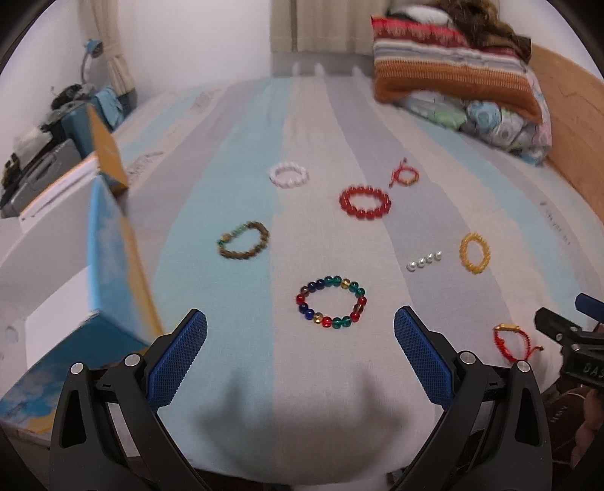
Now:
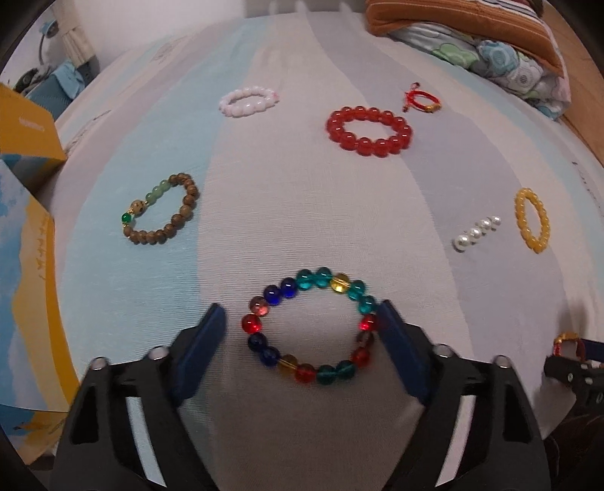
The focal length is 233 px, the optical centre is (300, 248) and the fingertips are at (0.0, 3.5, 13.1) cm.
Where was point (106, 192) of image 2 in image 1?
[193, 223]
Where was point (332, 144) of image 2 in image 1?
[342, 211]
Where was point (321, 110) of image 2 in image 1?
[336, 186]
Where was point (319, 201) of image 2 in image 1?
[335, 243]
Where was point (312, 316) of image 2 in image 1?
[330, 297]
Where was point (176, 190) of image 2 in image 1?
[252, 230]
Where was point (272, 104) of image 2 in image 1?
[305, 181]
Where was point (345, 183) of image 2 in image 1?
[348, 235]
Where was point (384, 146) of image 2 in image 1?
[372, 214]
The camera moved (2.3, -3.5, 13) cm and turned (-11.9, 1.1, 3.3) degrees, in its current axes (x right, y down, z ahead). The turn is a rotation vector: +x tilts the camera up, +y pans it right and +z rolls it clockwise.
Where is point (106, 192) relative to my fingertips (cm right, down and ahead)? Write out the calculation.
Same point in image 1: (193, 223)
Lens distortion: too large to triangulate
Estimated depth ≈ 16.1 cm
Right of the camera ≈ -18.7 cm
Down from the camera ≈ -5.4 cm
From the fingertips = (right, down, depth) − fingertips = (-18.7, -5.4, 16.1) − (0.0, 3.5, 13.1) = (-18.7, -8.9, 3.0) cm
Would closing now pinch that exact spot? no
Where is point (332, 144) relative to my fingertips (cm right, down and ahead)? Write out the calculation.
Same point in image 1: (342, 211)
Lens distortion: too large to triangulate
Estimated depth ≈ 17.1 cm
Right of the camera ≈ 2.6 cm
Down from the camera ≈ -8.3 cm
From the fingertips = (right, down, depth) − fingertips = (2.6, -8.3, 17.1) − (0.0, 3.5, 13.1) = (2.6, -11.8, 4.0) cm
Would closing now pinch that exact spot? no
